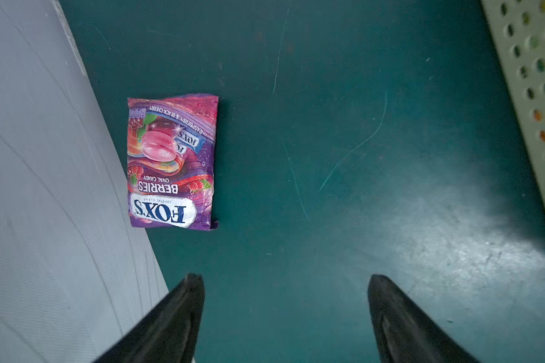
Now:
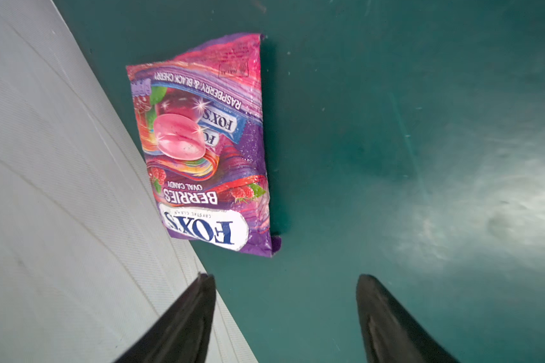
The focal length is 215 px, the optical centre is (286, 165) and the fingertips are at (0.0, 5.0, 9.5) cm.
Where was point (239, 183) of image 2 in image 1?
[194, 179]
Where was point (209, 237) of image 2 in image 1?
[167, 218]
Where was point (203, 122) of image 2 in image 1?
[177, 138]
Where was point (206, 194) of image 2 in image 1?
[171, 186]
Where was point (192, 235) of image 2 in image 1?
[153, 217]
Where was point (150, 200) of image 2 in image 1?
[117, 198]
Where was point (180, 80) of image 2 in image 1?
[167, 112]
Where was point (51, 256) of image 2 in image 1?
[33, 225]
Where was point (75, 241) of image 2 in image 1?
[53, 218]
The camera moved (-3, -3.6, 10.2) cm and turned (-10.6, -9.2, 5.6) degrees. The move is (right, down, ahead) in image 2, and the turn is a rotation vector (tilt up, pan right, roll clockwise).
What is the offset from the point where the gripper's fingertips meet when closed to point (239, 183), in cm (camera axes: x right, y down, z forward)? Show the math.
Same point in image 1: (194, 179)
Lens distortion: small
With the camera's turn undone = (194, 179) rotated by (10.6, 9.2, -5.6) degrees = (232, 146)
Parallax in y = 146 - 183 = -37 px
Pixels from centre = 146 - 165 = -19 px
Depth = (focal length * move down - pixels from centre * move ahead) / parallax = (215 * (-3.6) - (-19) * 10.2) / (-37) = (-774 - (-193.8)) / (-37) = -580.2 / (-37) = 15.7 cm
Right of the camera = (x - centre x) * depth / focal length = (239 - 286) * 15.7 / 215 = -3.4 cm
Down from the camera = (y - centre y) * depth / focal length = (183 - 165) * 15.7 / 215 = 1.3 cm
From the fingertips = (right, down, depth) - fingertips = (-3.4, 1.3, 15.7) - (0.0, 5.0, 9.5) = (-3.4, -3.7, 6.2) cm
If I closed now, would that point be between the fingertips? no
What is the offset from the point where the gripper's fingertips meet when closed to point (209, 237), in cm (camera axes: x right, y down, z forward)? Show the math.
Same point in image 1: (167, 218)
Lens distortion: small
With the camera's turn undone = (167, 218) rotated by (10.6, 9.2, -5.6) degrees = (215, 184)
Parallax in y = 184 - 237 = -53 px
Pixels from centre = 184 - 165 = 19 px
Depth = (focal length * move down - pixels from centre * move ahead) / parallax = (215 * (-3.6) - 19 * 10.2) / (-53) = (-774 - 193.8) / (-53) = -967.8 / (-53) = 18.3 cm
Right of the camera ≈ -6.5 cm
Down from the camera ≈ 5.7 cm
From the fingertips = (right, down, depth) - fingertips = (-6.5, 5.7, 18.3) - (0.0, 5.0, 9.5) = (-6.5, 0.7, 8.8) cm
If I closed now, would that point be between the fingertips? no
